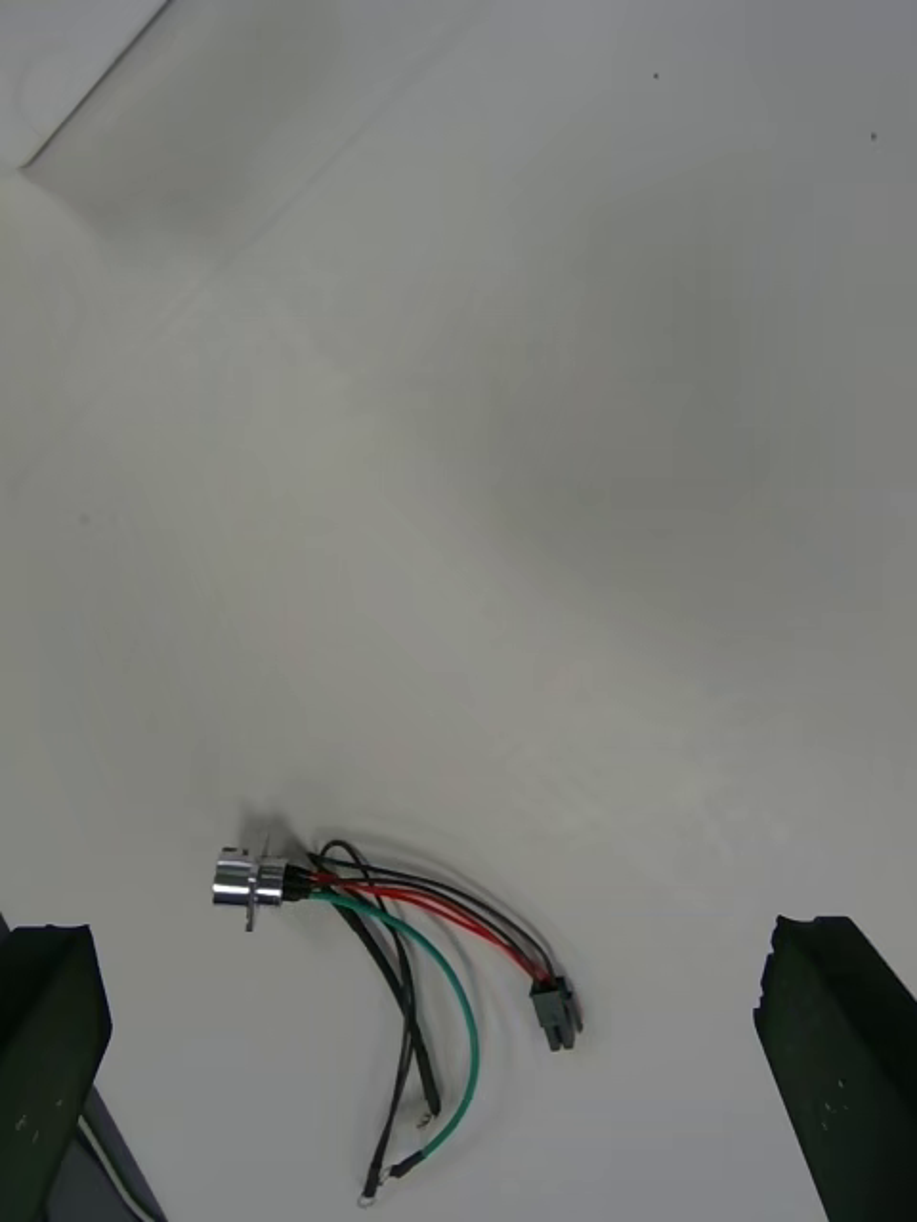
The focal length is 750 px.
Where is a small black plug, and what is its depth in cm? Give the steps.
Location: (554, 1007)
Edges: (547, 982), (570, 1046)
Size in pixels = √((570 − 547)² + (1046 − 982)²) = 68 px
Actual size ≈ 2.6 cm
Distance = focal length × actual size / size in pixels = 750 × 2.6 / 68 = 28.7 cm
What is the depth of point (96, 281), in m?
0.386
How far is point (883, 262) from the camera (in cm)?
28.7
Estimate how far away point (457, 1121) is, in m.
0.309
